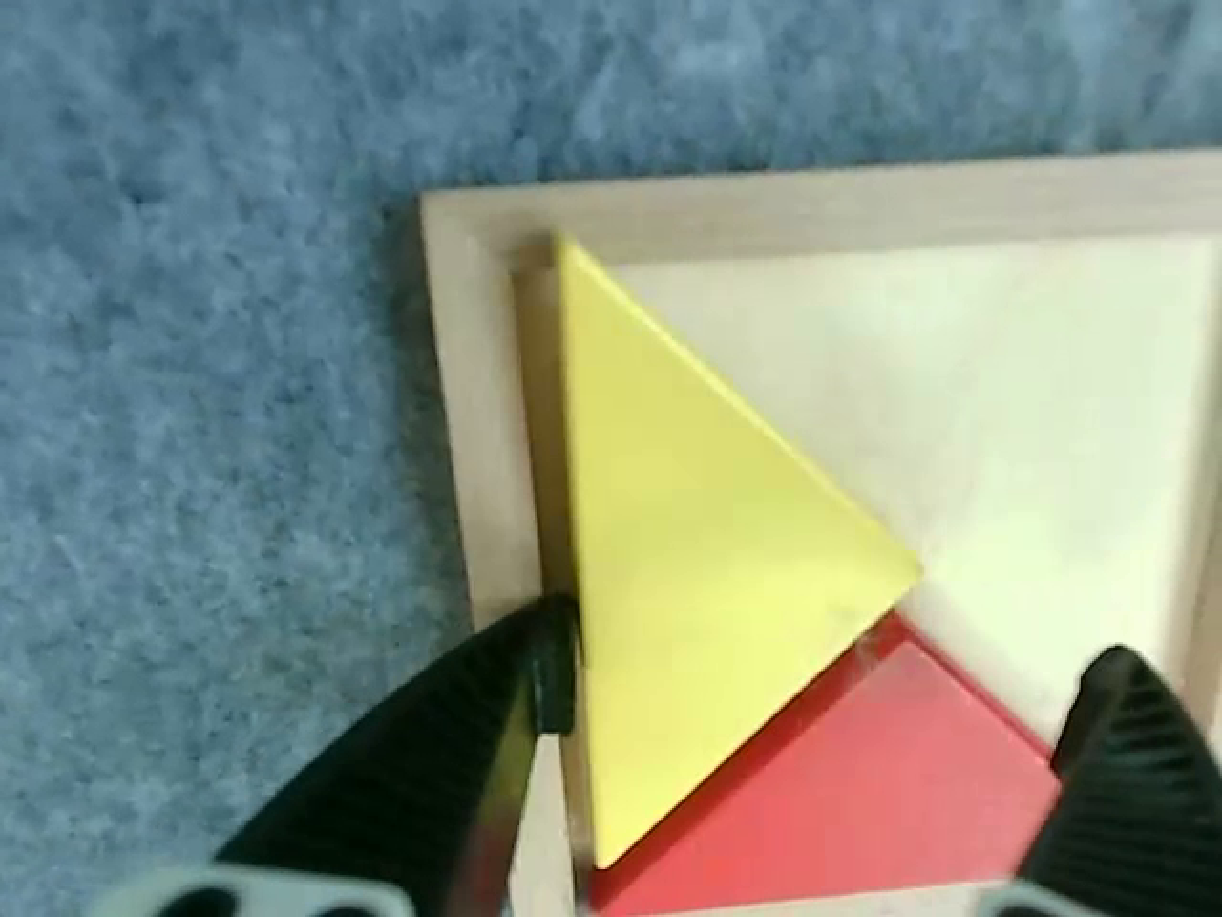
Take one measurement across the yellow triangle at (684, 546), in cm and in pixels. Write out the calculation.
Actual size ≈ 4.2 cm
Edge pixels: (574, 554), (887, 534)
Size in pixels = √((887 − 574)² + (554 − 534)²) = 314 px
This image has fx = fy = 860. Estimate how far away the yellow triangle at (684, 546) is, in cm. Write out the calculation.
Distance from the camera = focal length × actual size ÷ size in pixels = 860 × 4.2 ÷ 314 = 11.5 cm
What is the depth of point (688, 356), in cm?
10.3
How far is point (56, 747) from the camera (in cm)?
12.6
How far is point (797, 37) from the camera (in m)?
0.10
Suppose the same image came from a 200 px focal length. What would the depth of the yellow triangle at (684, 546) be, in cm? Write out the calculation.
Distance from the camera = focal length × actual size ÷ size in pixels = 200 × 4.2 ÷ 314 = 2.7 cm
